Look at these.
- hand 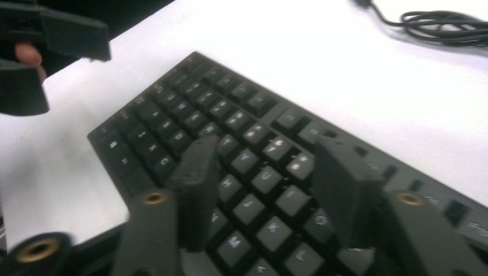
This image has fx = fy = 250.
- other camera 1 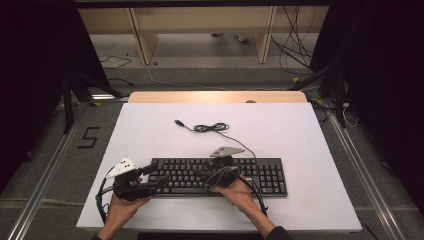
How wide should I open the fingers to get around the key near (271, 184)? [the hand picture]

0.014 m

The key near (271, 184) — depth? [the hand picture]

0.139 m

